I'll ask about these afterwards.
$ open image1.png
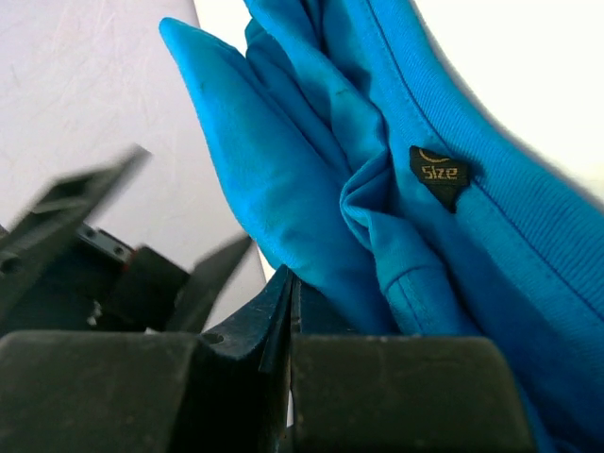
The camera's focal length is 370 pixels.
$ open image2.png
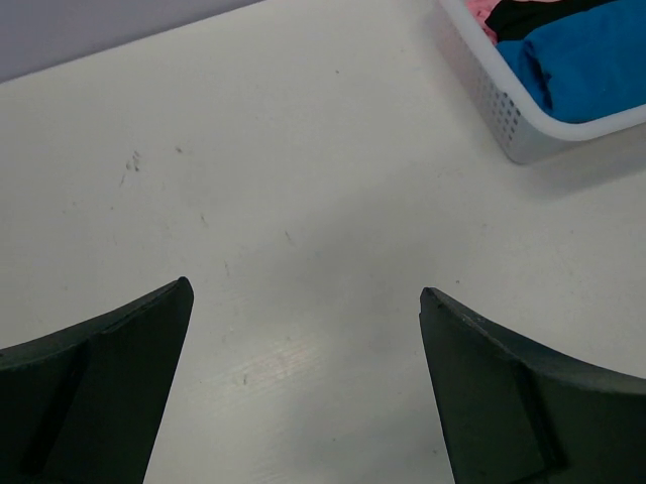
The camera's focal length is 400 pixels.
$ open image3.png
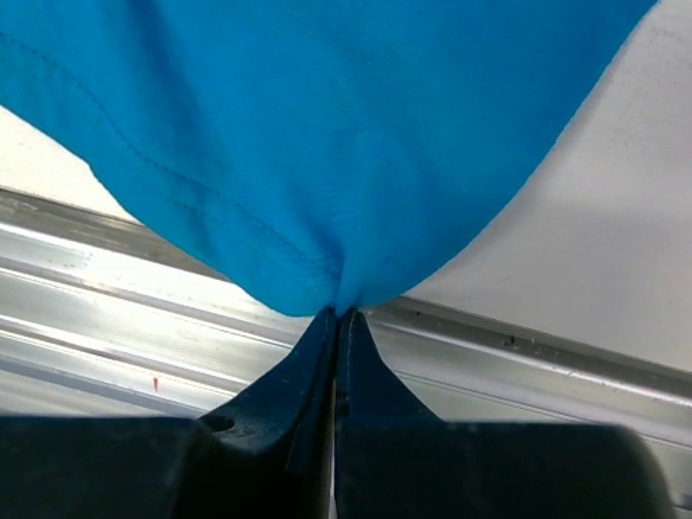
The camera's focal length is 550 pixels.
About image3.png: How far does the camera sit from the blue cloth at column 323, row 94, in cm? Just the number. 12.5
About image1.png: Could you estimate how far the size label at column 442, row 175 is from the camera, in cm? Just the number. 9.5
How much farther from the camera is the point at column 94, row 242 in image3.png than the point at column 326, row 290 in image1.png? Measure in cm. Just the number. 5.6
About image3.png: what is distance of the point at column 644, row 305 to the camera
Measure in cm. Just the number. 14.4
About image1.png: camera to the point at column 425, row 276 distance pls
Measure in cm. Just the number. 9.5
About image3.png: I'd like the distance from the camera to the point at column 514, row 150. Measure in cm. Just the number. 12.4
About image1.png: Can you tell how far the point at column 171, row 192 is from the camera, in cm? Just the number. 57.1
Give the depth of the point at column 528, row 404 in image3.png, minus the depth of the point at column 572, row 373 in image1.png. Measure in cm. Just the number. 9.4
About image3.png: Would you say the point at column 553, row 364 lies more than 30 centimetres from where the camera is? no
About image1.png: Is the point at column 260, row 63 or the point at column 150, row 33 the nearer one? point at column 260, row 63
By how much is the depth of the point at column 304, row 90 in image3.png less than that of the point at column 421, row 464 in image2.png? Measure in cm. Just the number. 18.3
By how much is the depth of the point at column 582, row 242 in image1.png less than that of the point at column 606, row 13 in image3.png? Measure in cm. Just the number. 3.7
